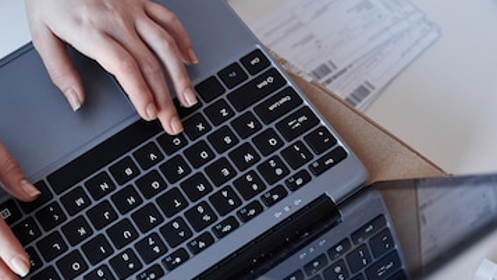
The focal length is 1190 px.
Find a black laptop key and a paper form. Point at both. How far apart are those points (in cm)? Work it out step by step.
Black laptop key: pixel (102, 155), depth ≈ 75.0 cm
Paper form: pixel (348, 34), depth ≈ 87.5 cm
Gap across the image ≈ 19.2 cm
Depth gap = 87.5 − 75.0 = 12.5 cm
Straight-line distance = √(gap across the image² + depth gap²) = √(19.2² + 12.5²) = 22.9 cm
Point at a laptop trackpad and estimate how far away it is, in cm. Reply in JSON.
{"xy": [46, 109], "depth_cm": 77.4}
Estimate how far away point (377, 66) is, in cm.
85.3
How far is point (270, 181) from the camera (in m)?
0.734
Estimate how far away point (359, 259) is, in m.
0.699
